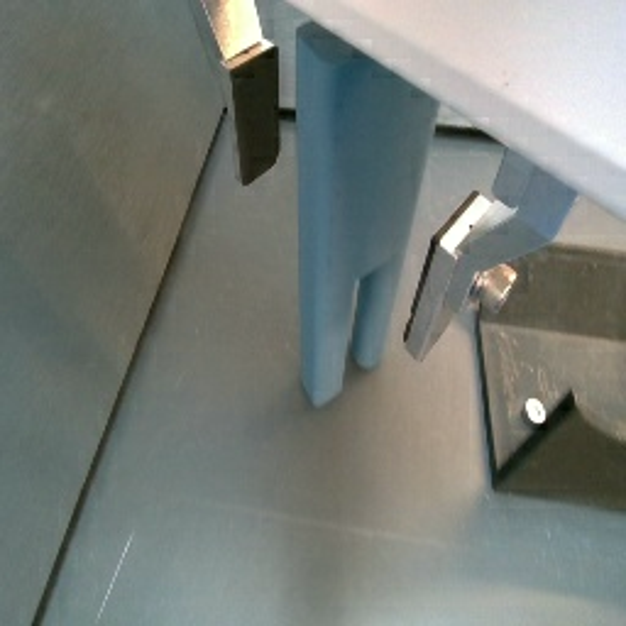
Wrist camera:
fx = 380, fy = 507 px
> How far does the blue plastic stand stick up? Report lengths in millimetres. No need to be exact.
About 151 mm
